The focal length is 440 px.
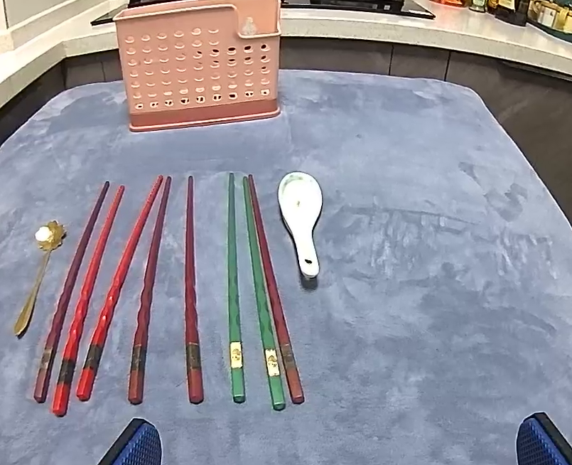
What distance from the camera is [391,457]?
21.1 centimetres

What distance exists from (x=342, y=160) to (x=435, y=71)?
1.759 feet

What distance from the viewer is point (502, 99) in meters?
0.865

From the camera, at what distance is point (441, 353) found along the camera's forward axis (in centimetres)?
26.4

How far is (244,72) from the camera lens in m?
0.489

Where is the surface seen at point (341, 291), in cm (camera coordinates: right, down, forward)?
(3.9, 4.2, 30.8)

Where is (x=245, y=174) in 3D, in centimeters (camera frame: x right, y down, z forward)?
(-4.0, -5.7, 42.9)

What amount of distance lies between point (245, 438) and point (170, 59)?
40.6 cm

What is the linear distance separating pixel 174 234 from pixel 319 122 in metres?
0.243

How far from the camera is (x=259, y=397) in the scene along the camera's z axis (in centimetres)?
24.4

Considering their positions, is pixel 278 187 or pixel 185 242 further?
pixel 278 187

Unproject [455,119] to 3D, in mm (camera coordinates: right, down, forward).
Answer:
(218, -156, 542)

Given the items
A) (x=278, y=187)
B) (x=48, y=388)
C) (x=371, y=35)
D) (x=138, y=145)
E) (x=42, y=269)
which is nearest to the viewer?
(x=48, y=388)

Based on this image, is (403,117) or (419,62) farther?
(419,62)

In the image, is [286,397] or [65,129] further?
[65,129]

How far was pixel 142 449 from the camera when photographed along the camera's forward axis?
0.329 ft

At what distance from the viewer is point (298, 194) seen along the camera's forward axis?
373 millimetres

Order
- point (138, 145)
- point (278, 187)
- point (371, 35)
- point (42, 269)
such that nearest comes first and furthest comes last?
point (42, 269)
point (278, 187)
point (138, 145)
point (371, 35)

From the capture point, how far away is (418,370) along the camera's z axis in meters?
0.254

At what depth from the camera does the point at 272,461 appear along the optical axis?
21.3 cm

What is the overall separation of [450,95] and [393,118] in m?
0.150

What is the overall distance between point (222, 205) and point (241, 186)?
0.109ft

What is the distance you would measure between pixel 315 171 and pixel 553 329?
0.261m
